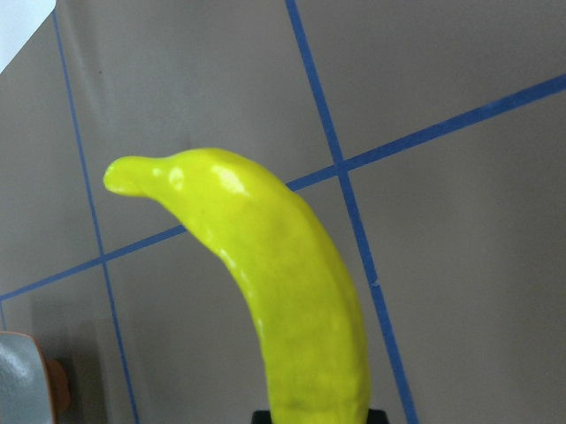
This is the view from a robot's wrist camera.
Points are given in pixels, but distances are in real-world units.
pixel (x=519, y=201) to pixel (x=144, y=351) straight line: 47.2 cm
pixel (x=548, y=359) distance from lens: 27.4 cm
distance to pixel (x=52, y=294) minus distance to pixel (x=225, y=166): 53.7 cm
nearer the camera, pixel (x=144, y=351) or pixel (x=519, y=201): pixel (x=519, y=201)
3D dist pixel (x=52, y=294) to pixel (x=241, y=138): 48.3 cm
pixel (x=241, y=138) distance from viewpoint: 42.2 cm
sensor-to-pixel (x=43, y=50) distance: 65.6 cm
